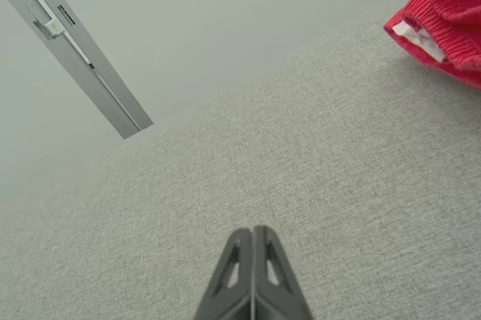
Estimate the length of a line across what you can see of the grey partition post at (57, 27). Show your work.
Real size ≈ 7.7 cm
Opposite edges: (42, 40), (75, 13)
Size in pixels = √((75 - 42)² + (40 - 13)²) = 43 px
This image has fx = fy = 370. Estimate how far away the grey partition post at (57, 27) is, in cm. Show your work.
Distance from the camera = focal length × real size / size in pixels = 370 × 7.7 / 43 = 66.3 cm
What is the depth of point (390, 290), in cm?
16.2
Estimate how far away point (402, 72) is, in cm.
26.4
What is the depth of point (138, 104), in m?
0.748
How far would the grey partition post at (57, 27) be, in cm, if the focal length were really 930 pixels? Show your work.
Distance from the camera = focal length × real size / size in pixels = 930 × 7.7 / 43 = 166.5 cm
